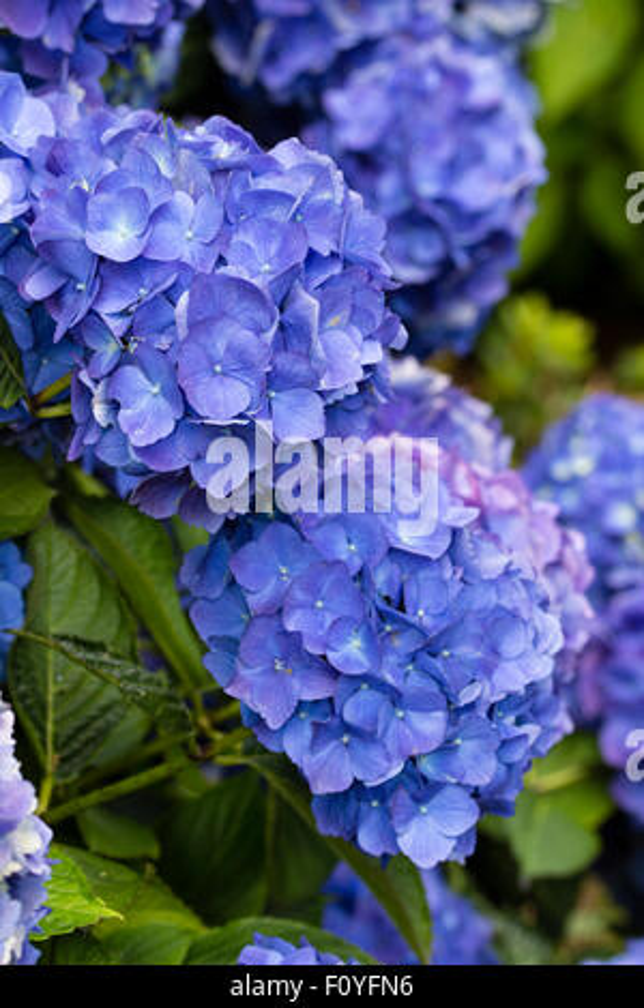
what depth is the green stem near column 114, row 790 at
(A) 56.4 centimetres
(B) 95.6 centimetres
B
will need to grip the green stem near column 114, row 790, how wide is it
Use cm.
0.5 centimetres.
